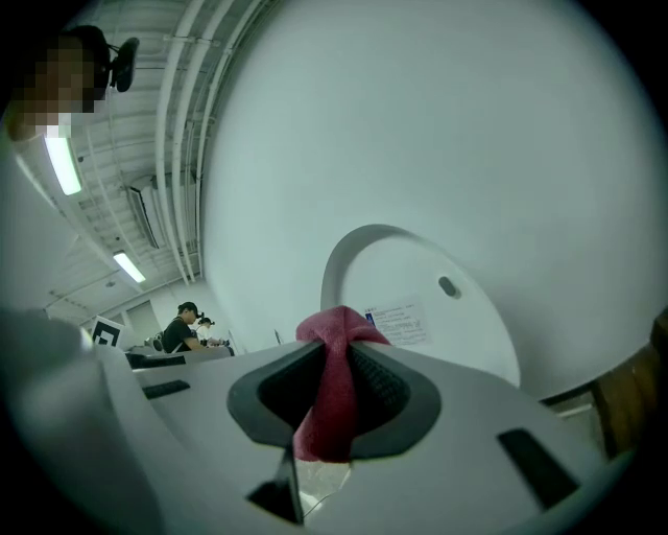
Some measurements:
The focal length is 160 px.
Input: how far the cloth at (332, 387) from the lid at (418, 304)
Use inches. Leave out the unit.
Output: 10.4
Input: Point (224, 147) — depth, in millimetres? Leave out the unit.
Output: 872
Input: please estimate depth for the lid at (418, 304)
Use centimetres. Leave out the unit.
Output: 29.2
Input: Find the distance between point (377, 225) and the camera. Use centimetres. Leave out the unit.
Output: 29.9
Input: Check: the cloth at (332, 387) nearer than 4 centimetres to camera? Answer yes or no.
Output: No.
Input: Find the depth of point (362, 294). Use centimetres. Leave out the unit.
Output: 37.6
